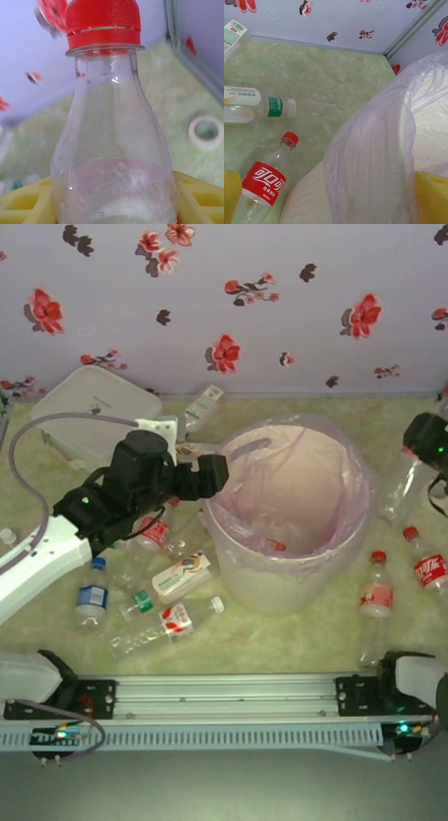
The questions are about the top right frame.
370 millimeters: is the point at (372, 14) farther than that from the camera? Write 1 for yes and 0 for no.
1
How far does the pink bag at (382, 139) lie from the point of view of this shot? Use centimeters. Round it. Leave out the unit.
10
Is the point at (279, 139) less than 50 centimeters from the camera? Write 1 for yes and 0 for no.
1
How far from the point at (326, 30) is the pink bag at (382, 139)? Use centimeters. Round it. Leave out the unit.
57
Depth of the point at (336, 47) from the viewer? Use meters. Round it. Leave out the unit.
0.66
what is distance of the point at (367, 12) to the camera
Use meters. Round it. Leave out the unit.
0.59
